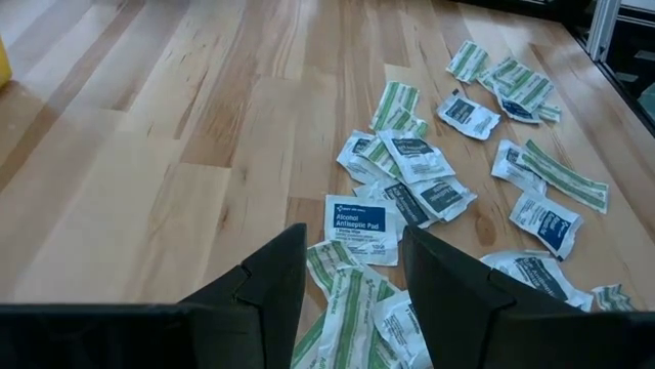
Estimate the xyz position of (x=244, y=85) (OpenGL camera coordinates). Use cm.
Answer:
(-7.9, 9.4, -30.8)

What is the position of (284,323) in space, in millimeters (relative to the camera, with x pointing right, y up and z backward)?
(-10, -29, -71)

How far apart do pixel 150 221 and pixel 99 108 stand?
0.390 feet

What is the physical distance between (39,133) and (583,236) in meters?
0.427

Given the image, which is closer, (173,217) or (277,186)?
(173,217)

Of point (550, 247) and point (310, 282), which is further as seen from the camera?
point (550, 247)

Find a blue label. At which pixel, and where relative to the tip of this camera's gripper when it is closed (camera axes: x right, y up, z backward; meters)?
(355,217), offset (0.009, -0.003, -0.129)

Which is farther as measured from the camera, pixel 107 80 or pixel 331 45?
pixel 331 45

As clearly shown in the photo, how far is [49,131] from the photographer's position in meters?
0.240

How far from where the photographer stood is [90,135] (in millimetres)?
244

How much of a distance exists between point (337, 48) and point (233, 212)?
0.778 ft

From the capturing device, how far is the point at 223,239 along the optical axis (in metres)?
0.215

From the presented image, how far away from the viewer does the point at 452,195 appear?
26.6 centimetres

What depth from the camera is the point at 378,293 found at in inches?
7.97

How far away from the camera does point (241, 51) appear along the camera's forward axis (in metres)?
0.337

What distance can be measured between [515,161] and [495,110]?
7.5 centimetres

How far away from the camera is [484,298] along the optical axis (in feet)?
0.204

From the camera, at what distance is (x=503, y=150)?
31.2cm
